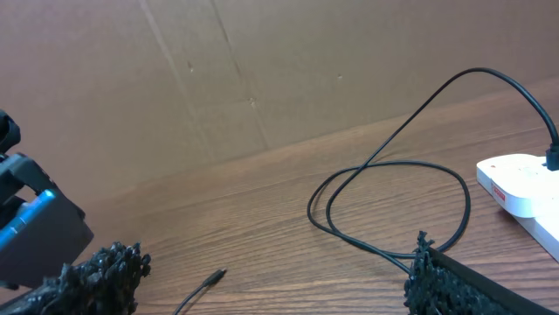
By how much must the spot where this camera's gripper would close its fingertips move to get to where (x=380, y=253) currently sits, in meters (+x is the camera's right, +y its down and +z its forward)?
(0.111, 0.069, 0.207)

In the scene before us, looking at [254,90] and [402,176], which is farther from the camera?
[254,90]

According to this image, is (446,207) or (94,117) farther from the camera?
(94,117)

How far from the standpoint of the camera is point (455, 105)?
54.2 centimetres

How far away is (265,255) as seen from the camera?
1.193 ft

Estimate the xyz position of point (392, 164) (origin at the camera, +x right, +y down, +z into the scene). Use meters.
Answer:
(0.182, 0.012, 0.444)

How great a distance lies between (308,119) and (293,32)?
0.177 metres

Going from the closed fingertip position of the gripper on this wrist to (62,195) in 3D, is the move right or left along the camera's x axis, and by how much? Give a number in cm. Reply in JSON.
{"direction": "left", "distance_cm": 21.0}

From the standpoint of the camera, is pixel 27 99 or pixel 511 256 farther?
pixel 27 99

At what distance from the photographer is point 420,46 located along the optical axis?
52.4cm

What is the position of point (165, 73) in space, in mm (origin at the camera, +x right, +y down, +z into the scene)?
(-243, -179, 615)

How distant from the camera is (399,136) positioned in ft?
1.678

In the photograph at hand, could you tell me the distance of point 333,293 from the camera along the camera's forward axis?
285mm

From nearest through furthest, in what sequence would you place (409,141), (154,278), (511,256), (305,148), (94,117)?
(511,256) < (154,278) < (409,141) < (305,148) < (94,117)

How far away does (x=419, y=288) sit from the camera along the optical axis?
0.090m

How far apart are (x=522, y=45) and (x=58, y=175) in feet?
3.649

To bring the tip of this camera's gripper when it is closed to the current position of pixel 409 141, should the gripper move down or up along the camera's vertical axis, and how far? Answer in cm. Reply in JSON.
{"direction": "up", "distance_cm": 6.0}

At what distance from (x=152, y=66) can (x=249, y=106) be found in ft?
0.742

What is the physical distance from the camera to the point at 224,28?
0.558 m

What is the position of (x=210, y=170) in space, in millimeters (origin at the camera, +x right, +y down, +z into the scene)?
(-159, 33, 675)

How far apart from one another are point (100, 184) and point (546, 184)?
90.1cm

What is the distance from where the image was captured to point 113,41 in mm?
600

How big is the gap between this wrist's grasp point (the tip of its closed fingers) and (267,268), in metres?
0.269

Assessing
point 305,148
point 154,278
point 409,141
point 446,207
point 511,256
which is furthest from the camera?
point 305,148

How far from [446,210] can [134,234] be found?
50.7 centimetres

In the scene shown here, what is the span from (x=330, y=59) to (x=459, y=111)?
0.258m

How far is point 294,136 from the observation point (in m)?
0.637
